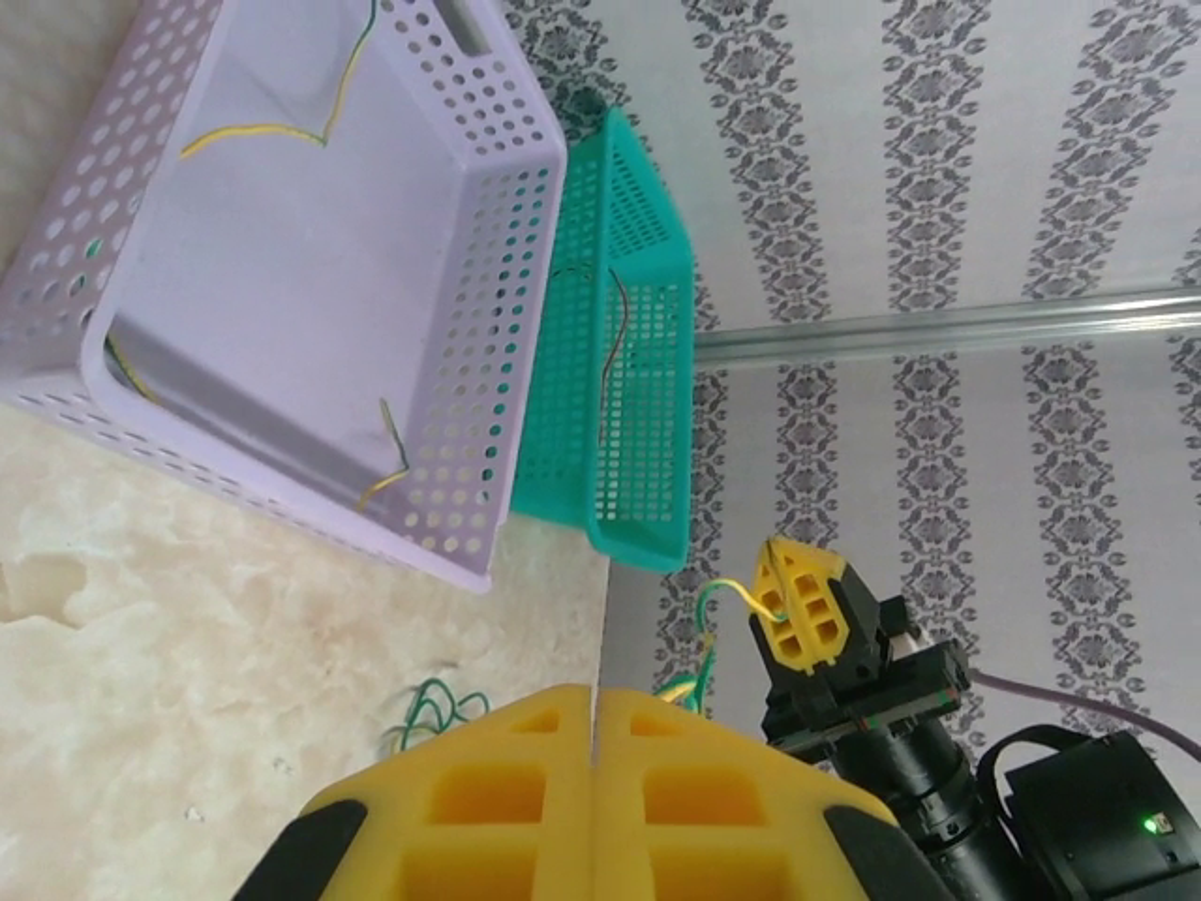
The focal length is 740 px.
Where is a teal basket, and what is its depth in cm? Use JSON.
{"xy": [631, 442], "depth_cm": 76.0}
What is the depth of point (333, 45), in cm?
42.4
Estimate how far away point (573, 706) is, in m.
0.08
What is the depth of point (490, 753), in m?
0.07
